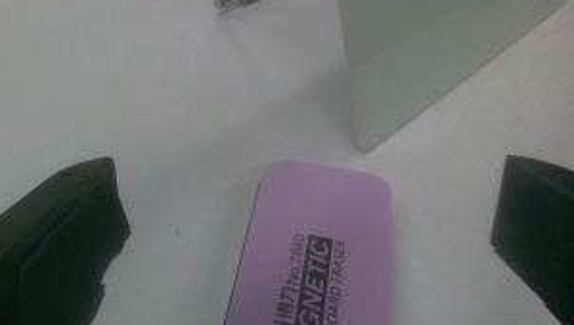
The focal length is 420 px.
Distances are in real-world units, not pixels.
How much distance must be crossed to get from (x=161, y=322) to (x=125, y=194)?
61mm

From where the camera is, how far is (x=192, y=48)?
248mm

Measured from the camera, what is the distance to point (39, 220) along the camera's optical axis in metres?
0.066

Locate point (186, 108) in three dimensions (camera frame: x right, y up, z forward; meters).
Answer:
(-0.054, 0.029, 0.220)

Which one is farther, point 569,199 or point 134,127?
point 134,127

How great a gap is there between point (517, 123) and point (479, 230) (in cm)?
7.5

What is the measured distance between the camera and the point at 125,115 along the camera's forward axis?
214mm

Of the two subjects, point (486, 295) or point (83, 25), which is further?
point (83, 25)

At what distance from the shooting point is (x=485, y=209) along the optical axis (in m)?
0.193

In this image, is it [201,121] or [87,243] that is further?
[201,121]

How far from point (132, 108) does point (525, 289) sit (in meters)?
0.201

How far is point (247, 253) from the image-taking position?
0.144 meters

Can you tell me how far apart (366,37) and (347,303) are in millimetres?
106

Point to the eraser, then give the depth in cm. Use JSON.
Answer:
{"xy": [316, 270], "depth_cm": 14.2}

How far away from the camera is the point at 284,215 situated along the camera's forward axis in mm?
153

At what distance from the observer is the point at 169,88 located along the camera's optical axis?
228mm

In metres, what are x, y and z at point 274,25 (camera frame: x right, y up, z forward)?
(-0.008, 0.089, 0.265)

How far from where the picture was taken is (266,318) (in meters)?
0.131
